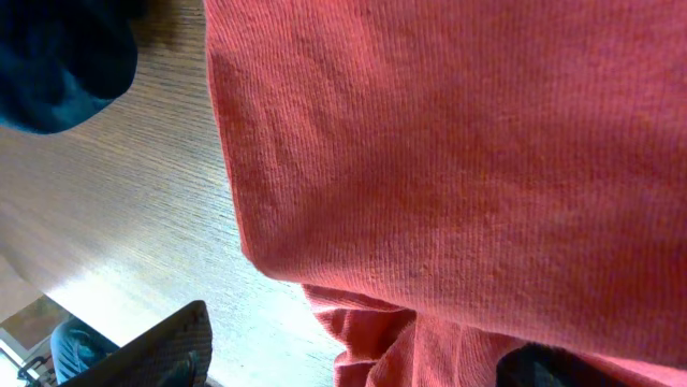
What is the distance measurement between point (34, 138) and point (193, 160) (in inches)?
5.47

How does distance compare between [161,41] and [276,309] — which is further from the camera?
[276,309]

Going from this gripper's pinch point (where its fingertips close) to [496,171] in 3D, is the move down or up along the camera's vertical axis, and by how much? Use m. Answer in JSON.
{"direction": "up", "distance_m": 0.038}

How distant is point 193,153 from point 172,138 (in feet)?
0.035

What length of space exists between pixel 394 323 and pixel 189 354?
0.191ft

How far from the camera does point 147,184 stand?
0.156 meters

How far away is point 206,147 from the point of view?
0.120 m

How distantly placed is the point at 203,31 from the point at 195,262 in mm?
116

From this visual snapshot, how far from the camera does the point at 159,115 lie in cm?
12.5

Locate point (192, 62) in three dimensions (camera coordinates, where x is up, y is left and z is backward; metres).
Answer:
(0.039, 0.045, -0.102)

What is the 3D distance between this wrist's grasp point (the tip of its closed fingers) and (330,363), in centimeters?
7.4

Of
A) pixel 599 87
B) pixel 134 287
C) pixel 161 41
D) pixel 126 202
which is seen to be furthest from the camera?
pixel 134 287

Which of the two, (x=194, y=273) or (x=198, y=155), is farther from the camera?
(x=194, y=273)

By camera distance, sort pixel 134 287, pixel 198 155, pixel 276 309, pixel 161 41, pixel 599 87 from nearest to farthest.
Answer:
pixel 599 87
pixel 161 41
pixel 198 155
pixel 276 309
pixel 134 287

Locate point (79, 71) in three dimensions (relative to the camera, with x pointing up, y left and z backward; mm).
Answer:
(34, 73, -95)

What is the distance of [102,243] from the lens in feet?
0.751

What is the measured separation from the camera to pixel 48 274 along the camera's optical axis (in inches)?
14.77

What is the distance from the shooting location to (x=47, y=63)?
0.301 feet

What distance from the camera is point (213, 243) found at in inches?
6.03

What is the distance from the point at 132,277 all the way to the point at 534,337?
0.248 m

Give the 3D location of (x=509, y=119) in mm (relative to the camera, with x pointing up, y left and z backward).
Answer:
(13, -29, -62)

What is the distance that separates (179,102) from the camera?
115 mm

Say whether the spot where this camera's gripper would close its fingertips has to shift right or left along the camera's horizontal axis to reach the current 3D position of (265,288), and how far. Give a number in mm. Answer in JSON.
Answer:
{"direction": "left", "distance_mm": 33}

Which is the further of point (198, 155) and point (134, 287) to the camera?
point (134, 287)

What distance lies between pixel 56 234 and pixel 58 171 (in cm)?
10.6

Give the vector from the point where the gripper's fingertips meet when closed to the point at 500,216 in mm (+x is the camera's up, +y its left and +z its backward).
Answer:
(30, -30, 30)

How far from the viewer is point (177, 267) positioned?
18.6 centimetres
